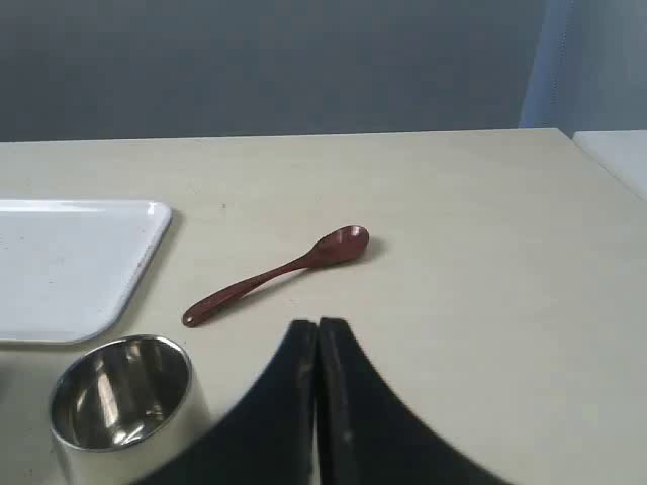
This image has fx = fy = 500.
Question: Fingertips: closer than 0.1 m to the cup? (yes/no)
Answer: no

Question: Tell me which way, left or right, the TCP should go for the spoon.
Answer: right

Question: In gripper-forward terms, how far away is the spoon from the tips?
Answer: 0.311 m

